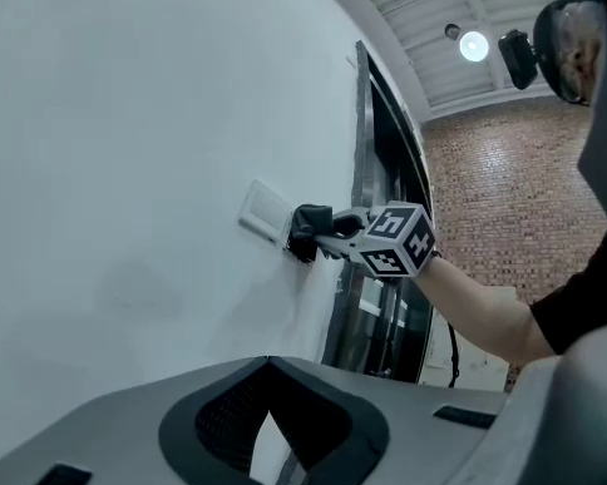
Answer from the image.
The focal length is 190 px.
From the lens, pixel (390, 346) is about 43.6in away.
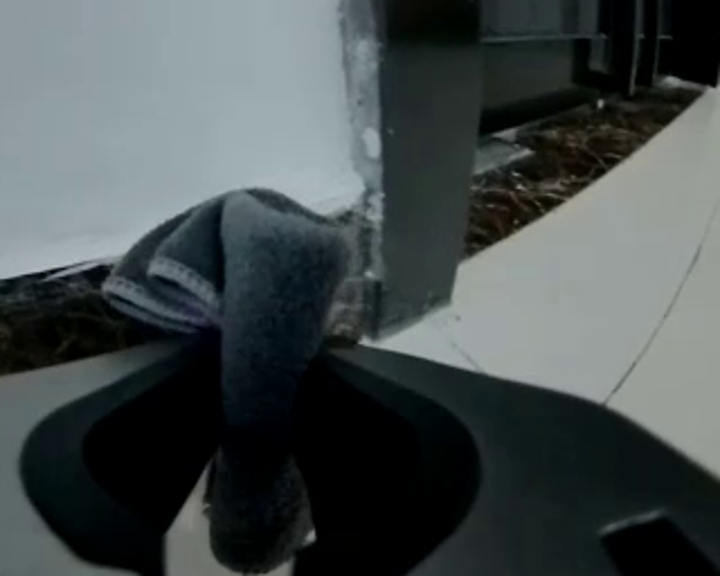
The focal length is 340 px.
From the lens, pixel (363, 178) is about 7.4in away.
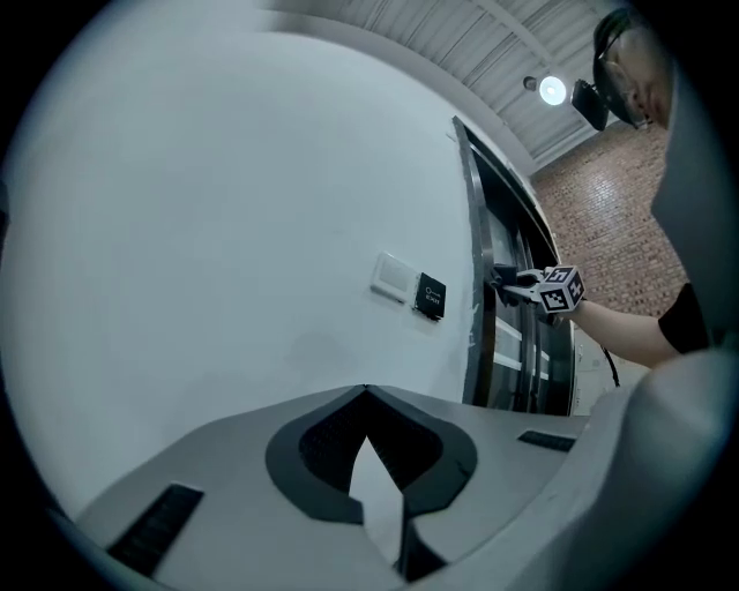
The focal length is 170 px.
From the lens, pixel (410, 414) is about 2.6in away.
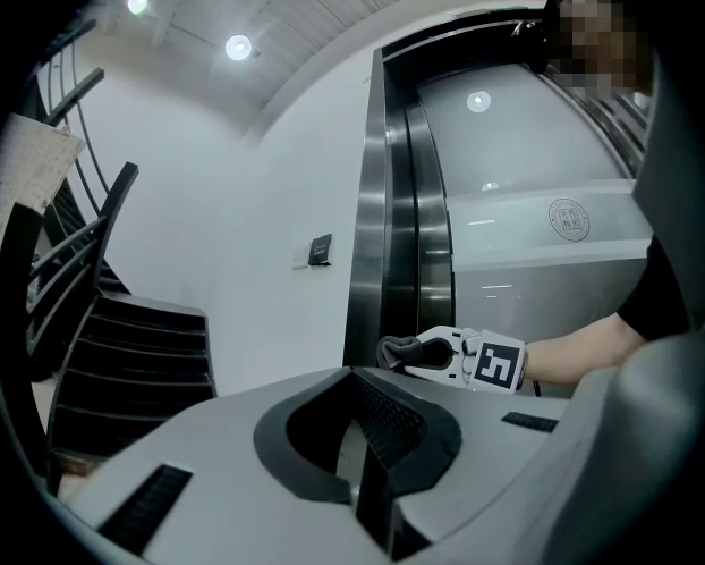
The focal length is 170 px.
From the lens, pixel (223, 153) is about 88.3in away.
